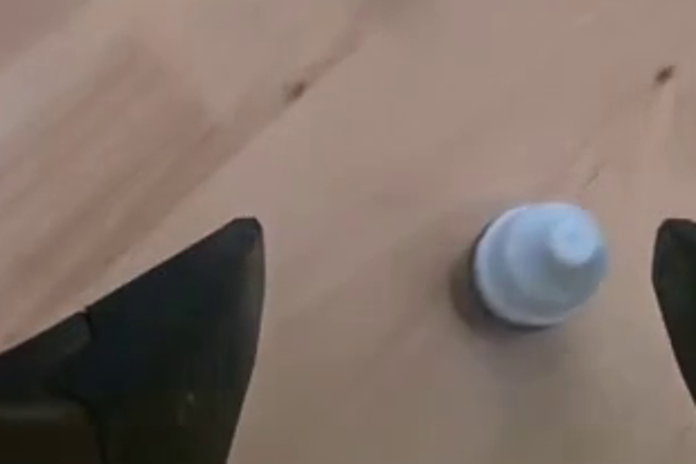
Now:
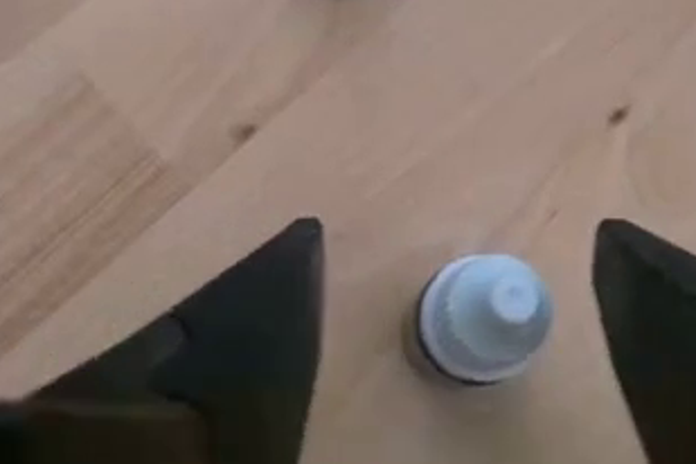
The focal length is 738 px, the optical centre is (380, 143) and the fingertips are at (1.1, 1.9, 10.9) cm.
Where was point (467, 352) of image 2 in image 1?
[522, 297]
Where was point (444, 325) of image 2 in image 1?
[500, 271]
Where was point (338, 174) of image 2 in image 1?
[387, 132]
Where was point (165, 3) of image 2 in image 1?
out of view
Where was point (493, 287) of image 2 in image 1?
[550, 233]
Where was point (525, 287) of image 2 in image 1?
[583, 232]
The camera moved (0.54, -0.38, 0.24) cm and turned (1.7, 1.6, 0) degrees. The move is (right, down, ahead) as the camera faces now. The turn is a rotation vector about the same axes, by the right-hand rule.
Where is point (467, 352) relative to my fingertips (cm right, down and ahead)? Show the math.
Same point in image 1: (522, 297)
Lens distortion: small
Corrected for the turn = (522, 297) rotated by (-1.7, -1.6, 0) degrees = (502, 319)
Shift in x = 502 − 467 = 35 px
Pixels from centre = 502 − 380 = 122 px
Depth = (focal length × move right − pixels from centre × move ahead) / shift = (738 × 0.54 − 122 × 0.24) / 35 = (398.52 − 29.28) / 35 = 369.24 / 35 = 10.5 cm
Right of the camera = (x − centre x) × depth / focal length = (467 − 380) × 10.5 / 738 = 1.2 cm
Down from the camera = (y − centre y) × depth / focal length = (352 − 143) × 10.5 / 738 = 3.0 cm
From the fingertips = (right, down, depth) − fingertips = (1.2, 3.0, 10.5) − (1.1, 1.9, 10.9) = (0.1, 1.1, -0.4) cm
Between the fingers? yes
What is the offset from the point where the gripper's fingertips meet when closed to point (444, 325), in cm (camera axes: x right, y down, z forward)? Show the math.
Same point in image 1: (500, 271)
Lens distortion: small
Corrected for the turn = (500, 271) rotated by (-1.7, -1.6, 0) degrees = (480, 293)
Shift in x = 480 − 444 = 36 px
Pixels from centre = 480 − 380 = 100 px
Depth = (focal length × move right − pixels from centre × move ahead) / shift = (738 × 0.54 − 100 × 0.24) / 36 = (398.52 − 24) / 36 = 374.52 / 36 = 10.4 cm
Right of the camera = (x − centre x) × depth / focal length = (444 − 380) × 10.4 / 738 = 0.9 cm
Down from the camera = (y − centre y) × depth / focal length = (325 − 143) × 10.4 / 738 = 2.6 cm
From the fingertips = (right, down, depth) − fingertips = (0.9, 2.6, 10.4) − (1.1, 1.9, 10.9) = (-0.2, 0.7, -0.5) cm
Between the fingers? yes
